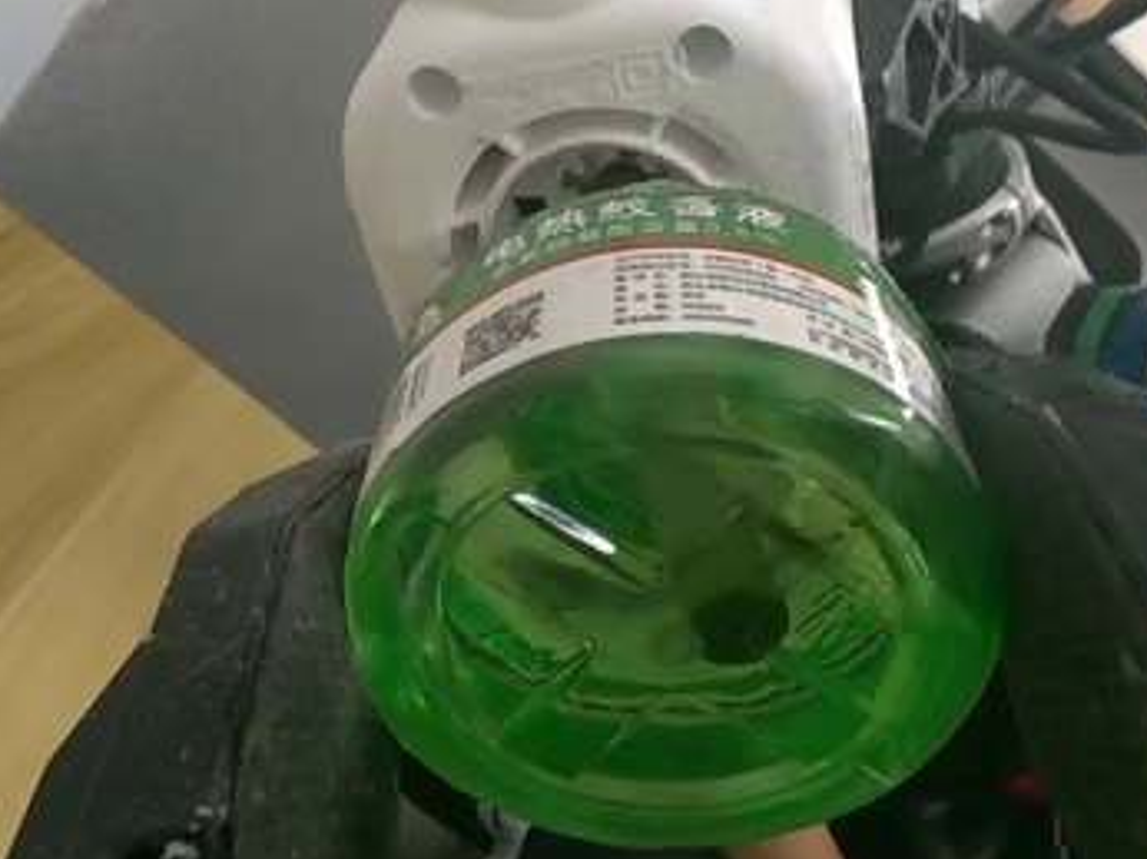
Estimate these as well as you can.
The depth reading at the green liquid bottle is 8.8 cm.
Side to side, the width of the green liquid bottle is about 4.1 cm.
